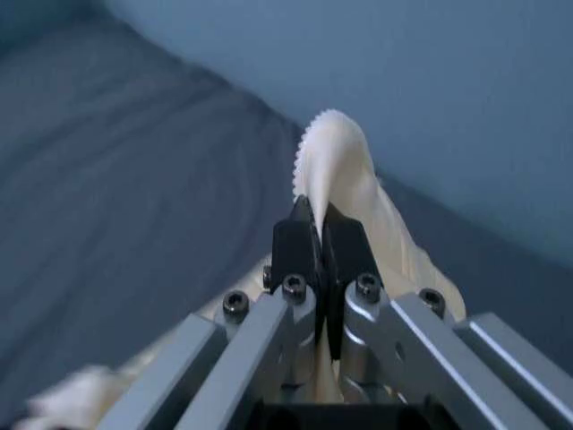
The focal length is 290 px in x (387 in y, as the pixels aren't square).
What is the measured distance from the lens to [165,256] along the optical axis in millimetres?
386

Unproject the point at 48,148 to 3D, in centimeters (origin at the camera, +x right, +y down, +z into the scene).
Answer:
(-41.9, -9.1, 51.2)

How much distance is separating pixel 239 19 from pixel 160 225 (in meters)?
0.310

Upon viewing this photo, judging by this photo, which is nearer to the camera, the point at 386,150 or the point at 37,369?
the point at 37,369

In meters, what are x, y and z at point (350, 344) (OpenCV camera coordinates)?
(0.021, 0.031, 0.093)

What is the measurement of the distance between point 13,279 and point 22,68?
1.628 feet

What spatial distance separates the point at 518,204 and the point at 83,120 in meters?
0.708

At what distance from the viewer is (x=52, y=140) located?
0.524 meters

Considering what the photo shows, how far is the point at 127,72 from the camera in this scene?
0.656 metres

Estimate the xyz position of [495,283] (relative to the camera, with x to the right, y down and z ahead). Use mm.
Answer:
(251, 60, 342)

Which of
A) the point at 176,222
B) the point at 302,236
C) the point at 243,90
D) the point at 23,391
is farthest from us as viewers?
the point at 243,90

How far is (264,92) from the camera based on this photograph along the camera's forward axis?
0.561 meters

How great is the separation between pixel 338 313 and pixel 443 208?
0.382 metres

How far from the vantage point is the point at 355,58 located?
0.409 meters

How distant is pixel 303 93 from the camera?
50.0 cm

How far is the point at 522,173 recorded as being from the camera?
1.101ft

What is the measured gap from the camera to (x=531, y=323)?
31.1cm

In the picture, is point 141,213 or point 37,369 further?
point 141,213

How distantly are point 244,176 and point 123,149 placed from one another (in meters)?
0.225

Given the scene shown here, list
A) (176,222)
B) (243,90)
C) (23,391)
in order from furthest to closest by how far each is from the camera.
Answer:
(243,90) > (176,222) > (23,391)

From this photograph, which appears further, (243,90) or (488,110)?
(243,90)

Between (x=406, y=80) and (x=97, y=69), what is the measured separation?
2.189 feet

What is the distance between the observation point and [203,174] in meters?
0.465
